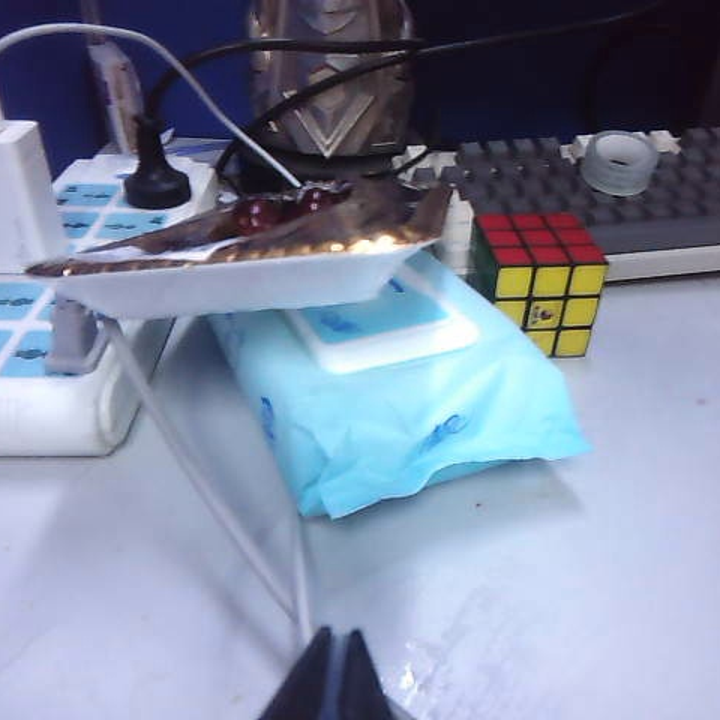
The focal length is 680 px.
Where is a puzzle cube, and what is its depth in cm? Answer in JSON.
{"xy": [540, 266], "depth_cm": 32.5}
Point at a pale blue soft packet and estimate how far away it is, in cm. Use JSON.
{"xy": [360, 438], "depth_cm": 23.7}
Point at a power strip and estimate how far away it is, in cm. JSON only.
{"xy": [5, 405], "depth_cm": 27.2}
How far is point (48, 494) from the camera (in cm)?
27.1
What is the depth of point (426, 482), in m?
0.249
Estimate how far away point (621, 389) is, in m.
0.334
